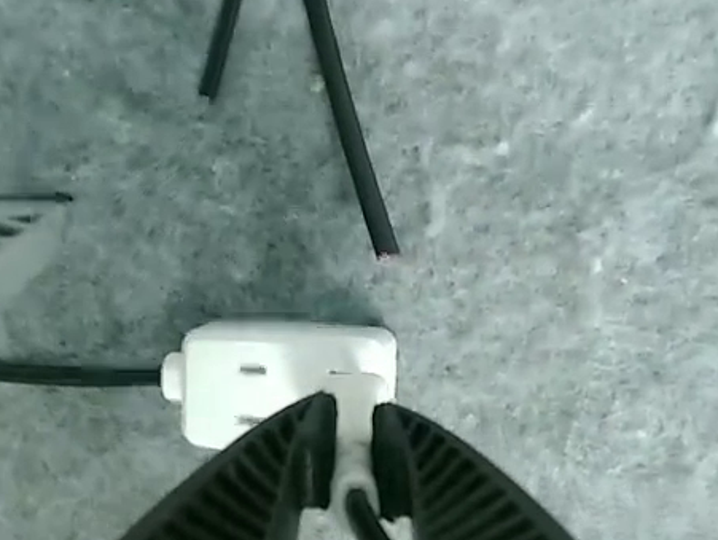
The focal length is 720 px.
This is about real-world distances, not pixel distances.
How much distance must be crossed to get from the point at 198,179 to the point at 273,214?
21 millimetres

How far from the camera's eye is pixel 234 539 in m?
0.092

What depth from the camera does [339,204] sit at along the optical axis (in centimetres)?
17.9

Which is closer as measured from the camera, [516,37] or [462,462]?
[462,462]

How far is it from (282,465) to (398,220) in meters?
0.083

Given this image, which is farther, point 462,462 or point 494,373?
point 494,373

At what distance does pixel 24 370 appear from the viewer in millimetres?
194

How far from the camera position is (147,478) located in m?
0.191

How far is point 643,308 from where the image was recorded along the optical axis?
168 mm

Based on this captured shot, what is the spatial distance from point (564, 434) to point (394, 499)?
7.7cm

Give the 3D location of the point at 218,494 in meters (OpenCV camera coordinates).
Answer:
(-0.019, 0.030, 0.098)

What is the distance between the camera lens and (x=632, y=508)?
171 millimetres

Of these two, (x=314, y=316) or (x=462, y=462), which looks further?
(x=314, y=316)

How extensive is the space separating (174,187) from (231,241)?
0.020 meters

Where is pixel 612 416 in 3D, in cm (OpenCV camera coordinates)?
(6.1, 3.6, 17.0)

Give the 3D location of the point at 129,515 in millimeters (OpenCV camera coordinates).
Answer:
(-60, 65, 192)

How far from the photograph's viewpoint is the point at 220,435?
0.549 ft

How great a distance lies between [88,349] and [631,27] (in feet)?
0.515

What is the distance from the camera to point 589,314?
17.0 centimetres

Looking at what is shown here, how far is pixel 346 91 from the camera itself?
6.71 inches

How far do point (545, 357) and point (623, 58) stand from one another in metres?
0.073
